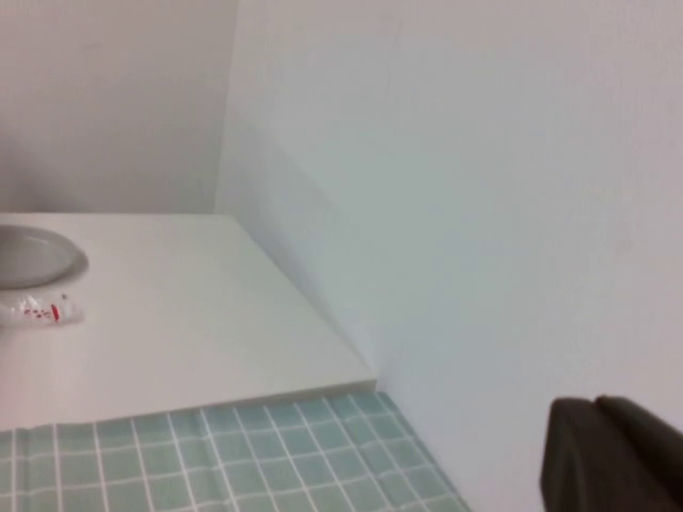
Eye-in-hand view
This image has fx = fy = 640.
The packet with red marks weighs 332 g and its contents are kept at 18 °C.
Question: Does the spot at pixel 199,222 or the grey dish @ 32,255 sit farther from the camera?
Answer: spot at pixel 199,222

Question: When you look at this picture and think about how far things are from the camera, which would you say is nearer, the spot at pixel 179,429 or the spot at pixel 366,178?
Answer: spot at pixel 179,429

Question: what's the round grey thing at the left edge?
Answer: a shallow bowl or dish

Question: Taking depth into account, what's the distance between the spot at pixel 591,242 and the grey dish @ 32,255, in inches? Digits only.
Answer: 35

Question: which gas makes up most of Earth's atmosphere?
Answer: nitrogen

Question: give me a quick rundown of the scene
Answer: A plain white surface sits against pale walls, with a grey dish and a white packet with red marks at its left end. Below its front edge are blue-green tiles with light grout lines. Something dark, probably part of the gripper, pokes in at the lower right.

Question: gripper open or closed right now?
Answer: can't tell, too little of it shows

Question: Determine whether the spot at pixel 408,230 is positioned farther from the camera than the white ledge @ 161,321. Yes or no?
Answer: No

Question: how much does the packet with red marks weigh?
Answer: It weighs 332 g.

